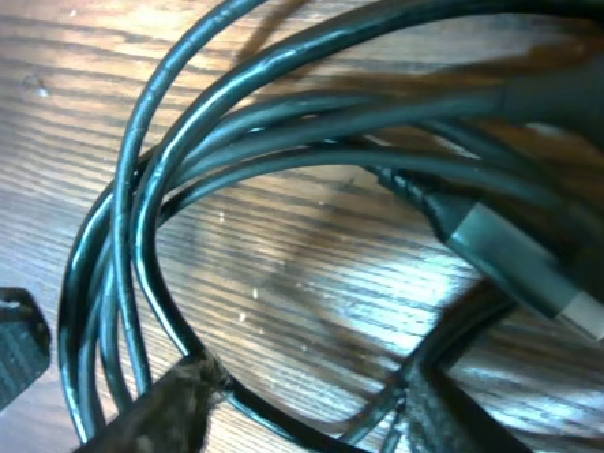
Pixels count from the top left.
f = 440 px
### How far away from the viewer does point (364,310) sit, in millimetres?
106

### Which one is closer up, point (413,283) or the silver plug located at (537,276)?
silver plug located at (537,276)

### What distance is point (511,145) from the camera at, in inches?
3.0

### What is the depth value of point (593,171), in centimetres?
7.2

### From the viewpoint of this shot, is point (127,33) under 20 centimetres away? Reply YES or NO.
YES

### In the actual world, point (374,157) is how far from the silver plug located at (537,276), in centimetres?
3.3

